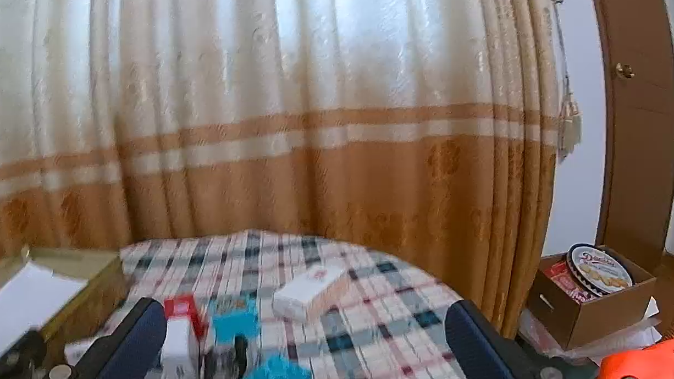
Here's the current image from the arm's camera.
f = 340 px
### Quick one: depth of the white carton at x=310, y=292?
around 315 mm

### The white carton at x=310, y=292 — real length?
around 88 mm

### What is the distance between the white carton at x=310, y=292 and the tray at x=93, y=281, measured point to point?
around 229 mm

